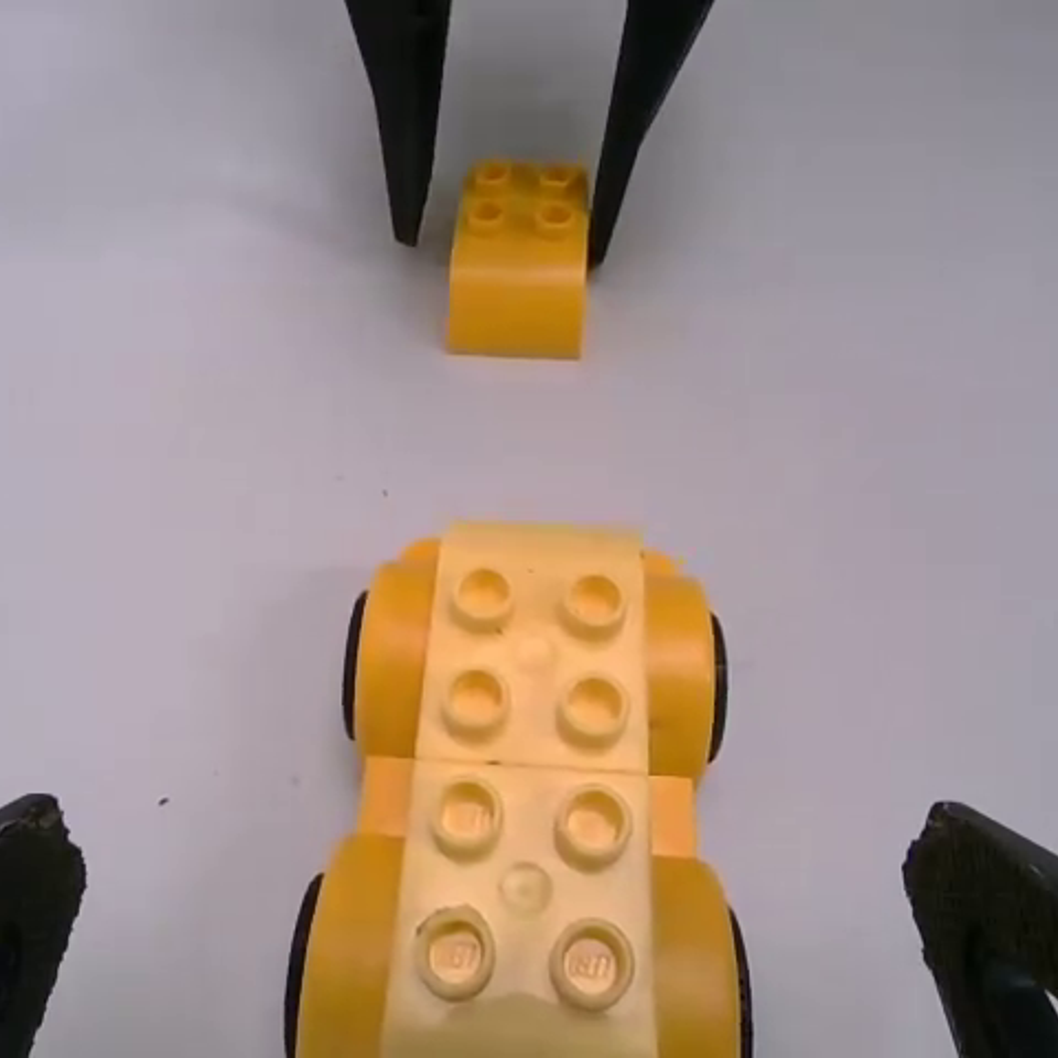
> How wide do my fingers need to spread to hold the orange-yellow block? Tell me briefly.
To grasp the orange-yellow block, the gripper must open about 3.0 centimetres.
